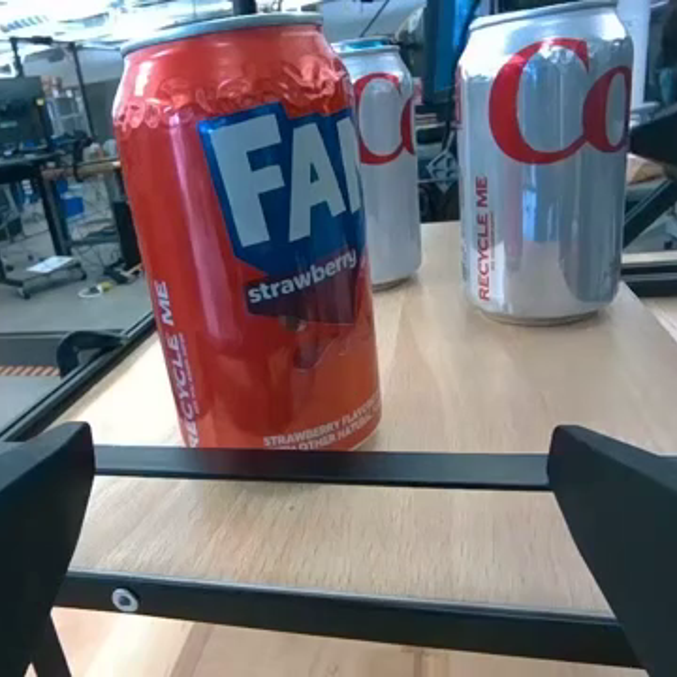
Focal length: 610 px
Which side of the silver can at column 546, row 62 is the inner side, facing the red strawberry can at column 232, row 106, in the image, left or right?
left
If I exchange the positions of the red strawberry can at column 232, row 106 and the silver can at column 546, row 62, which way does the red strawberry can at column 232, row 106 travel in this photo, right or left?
right
